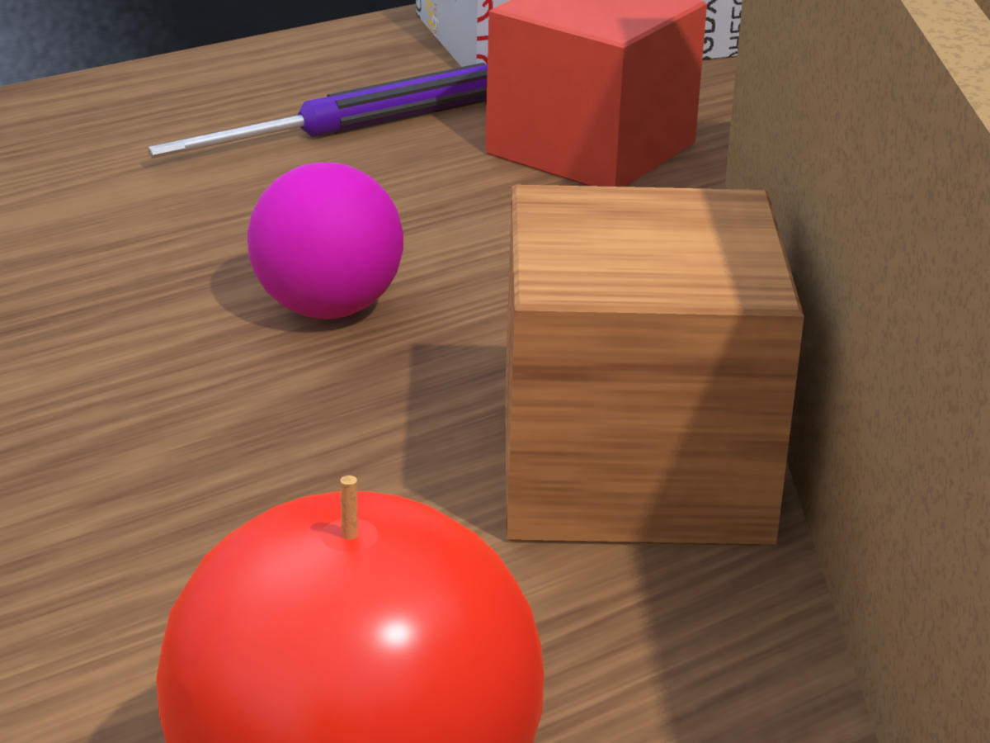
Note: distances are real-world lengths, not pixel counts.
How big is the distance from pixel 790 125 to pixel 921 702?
148 mm

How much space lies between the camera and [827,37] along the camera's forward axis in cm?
38.3

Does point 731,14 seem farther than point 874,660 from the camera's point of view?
Yes

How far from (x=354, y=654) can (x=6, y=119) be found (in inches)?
13.26

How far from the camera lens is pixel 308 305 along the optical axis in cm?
45.8

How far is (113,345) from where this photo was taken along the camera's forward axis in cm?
46.0

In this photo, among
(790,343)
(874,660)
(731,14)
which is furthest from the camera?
(731,14)

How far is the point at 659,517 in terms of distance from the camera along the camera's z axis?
391 mm

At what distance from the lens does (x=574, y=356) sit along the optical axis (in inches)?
14.64

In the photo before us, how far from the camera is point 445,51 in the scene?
629 millimetres

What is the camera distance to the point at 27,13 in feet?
7.873

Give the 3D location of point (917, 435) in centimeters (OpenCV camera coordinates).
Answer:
(7.0, 1.1, 31.8)

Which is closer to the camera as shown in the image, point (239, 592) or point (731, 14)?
point (239, 592)

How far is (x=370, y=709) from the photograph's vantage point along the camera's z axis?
0.924ft

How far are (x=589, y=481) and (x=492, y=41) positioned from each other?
7.61 inches

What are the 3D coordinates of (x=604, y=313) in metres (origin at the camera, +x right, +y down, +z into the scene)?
(0.021, -0.011, 0.367)

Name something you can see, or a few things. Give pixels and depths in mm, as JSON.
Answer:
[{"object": "screwdriver", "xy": [360, 107], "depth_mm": 567}, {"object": "ball", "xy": [325, 240], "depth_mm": 449}]

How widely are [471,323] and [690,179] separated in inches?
4.17
